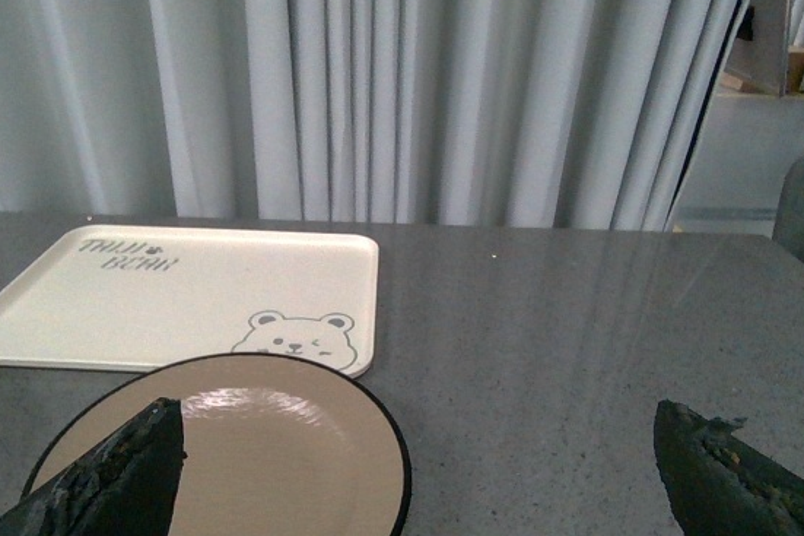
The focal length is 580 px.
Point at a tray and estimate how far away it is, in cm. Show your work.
Pixel: (117, 298)
Edges: (1, 293), (374, 307)
Span in the image = √((374 − 1)² + (307 − 293)²) = 373 px
Physical span ≈ 37.1 cm
Depth = focal length × physical span ÷ span in the image = 580 × 37.1 ÷ 373 = 57.7 cm
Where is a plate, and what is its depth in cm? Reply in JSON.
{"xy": [295, 491], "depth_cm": 36.7}
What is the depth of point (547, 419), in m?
0.444
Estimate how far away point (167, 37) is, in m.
0.634
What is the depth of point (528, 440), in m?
0.425
